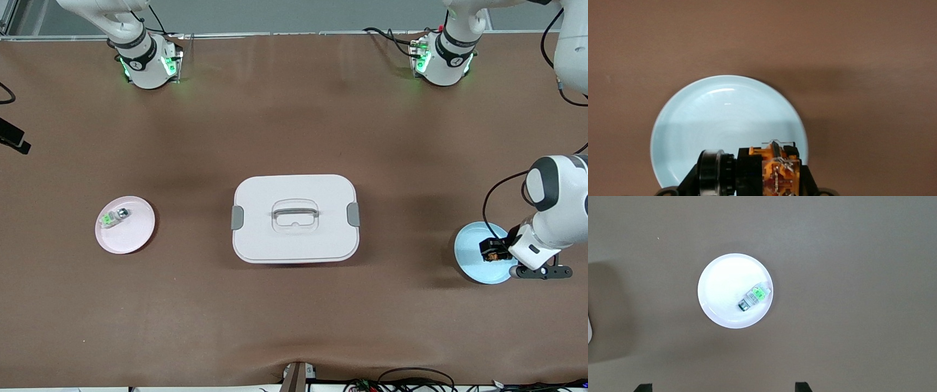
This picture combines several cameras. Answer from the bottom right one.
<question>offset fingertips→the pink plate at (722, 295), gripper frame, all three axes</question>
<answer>Left 0.028m, up 0.018m and forward 0.443m</answer>
